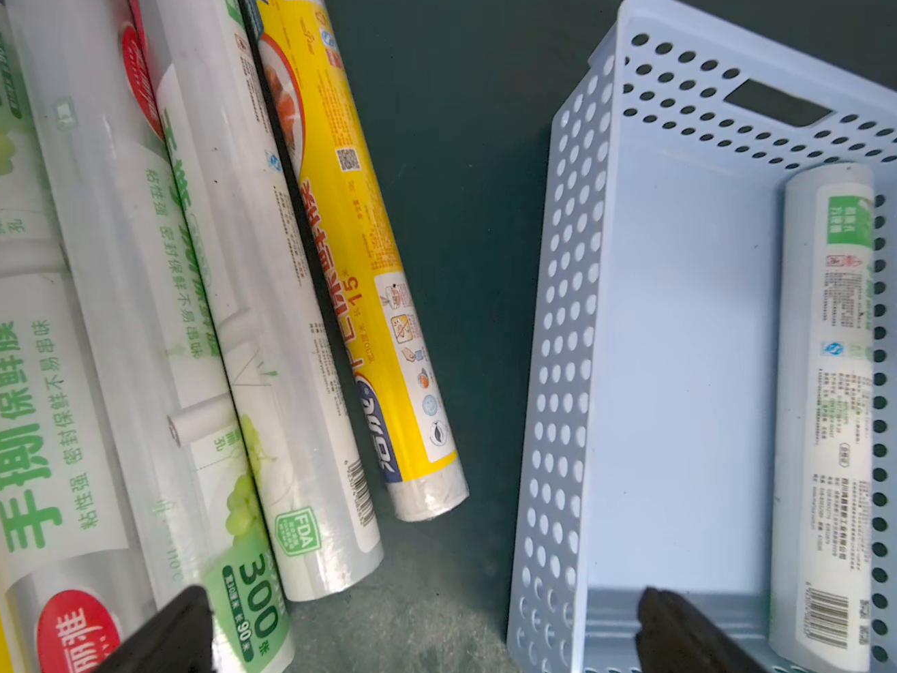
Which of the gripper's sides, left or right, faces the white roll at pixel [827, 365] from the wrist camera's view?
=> right
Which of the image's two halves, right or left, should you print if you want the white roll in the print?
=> right
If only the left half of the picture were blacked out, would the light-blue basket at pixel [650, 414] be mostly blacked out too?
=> no
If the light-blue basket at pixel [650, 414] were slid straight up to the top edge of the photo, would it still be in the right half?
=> yes
